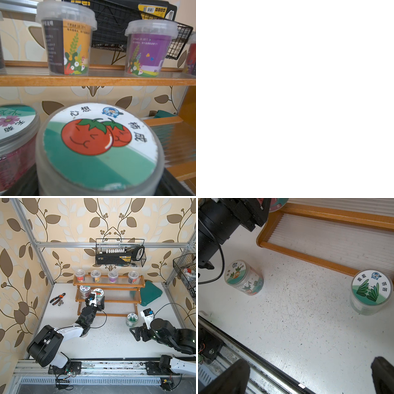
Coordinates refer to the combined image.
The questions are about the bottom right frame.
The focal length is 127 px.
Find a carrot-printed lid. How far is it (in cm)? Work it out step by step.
Pixel: (241, 276)
Endpoints: (224, 278), (246, 267)
Apparent size = √((246 - 224)² + (278 - 267)²) = 25 px
Actual size ≈ 7.8 cm
Distance from the camera = focal length × actual size / apparent size = 127 × 7.8 / 25 = 39.6 cm
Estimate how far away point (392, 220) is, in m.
0.232
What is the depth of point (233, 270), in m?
0.397
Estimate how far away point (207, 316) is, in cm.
47.4
